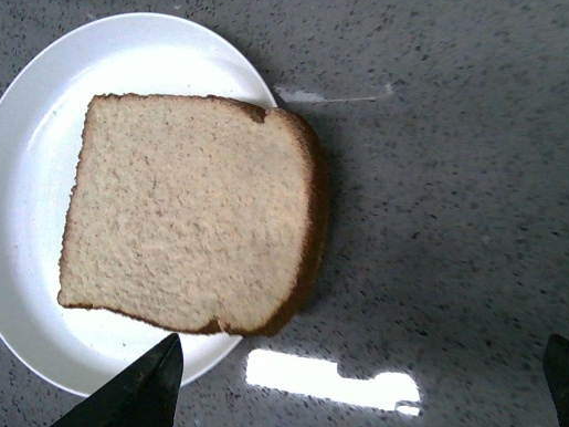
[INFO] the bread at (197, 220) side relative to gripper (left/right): left
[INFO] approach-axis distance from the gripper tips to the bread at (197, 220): 3.6 inches
